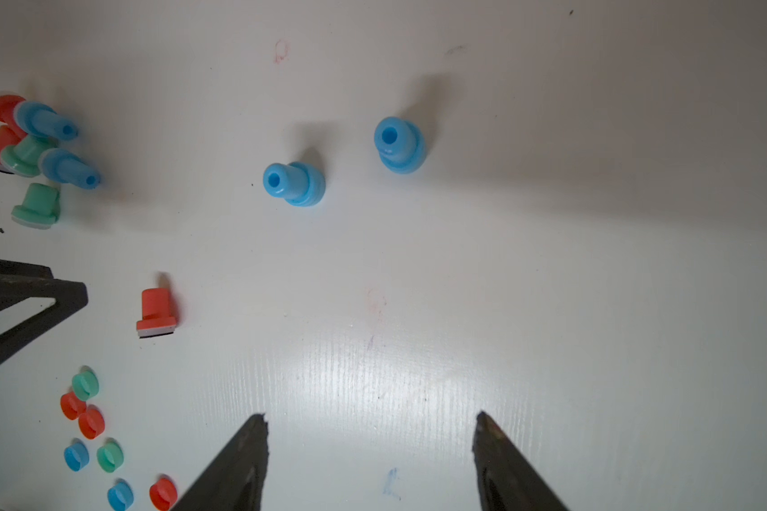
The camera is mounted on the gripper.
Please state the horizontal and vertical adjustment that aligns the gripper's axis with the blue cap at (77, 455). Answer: Left by 0.304 m, down by 0.215 m
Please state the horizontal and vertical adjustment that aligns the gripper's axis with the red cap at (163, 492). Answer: Left by 0.197 m, down by 0.221 m
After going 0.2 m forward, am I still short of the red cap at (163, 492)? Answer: Nope
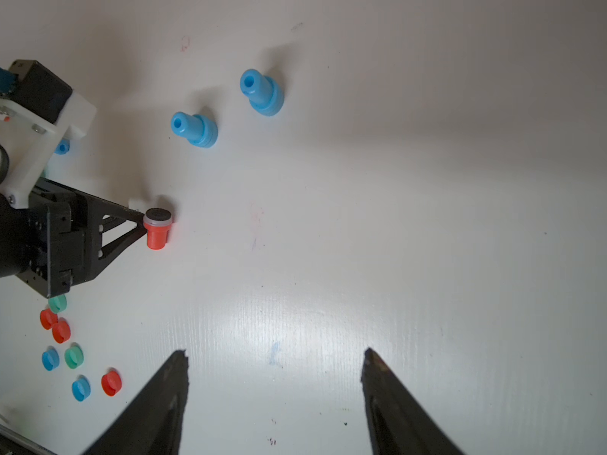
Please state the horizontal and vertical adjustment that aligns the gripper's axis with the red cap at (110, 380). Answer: Left by 0.207 m, down by 0.218 m
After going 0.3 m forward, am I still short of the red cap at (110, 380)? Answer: Nope
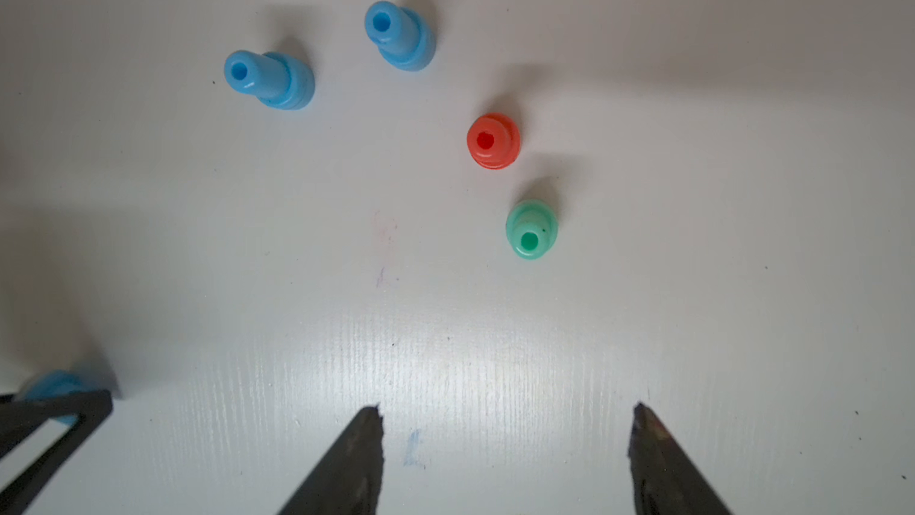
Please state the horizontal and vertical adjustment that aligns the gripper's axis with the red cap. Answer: Left by 0.007 m, up by 0.035 m
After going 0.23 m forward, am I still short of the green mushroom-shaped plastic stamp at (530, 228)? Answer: Nope
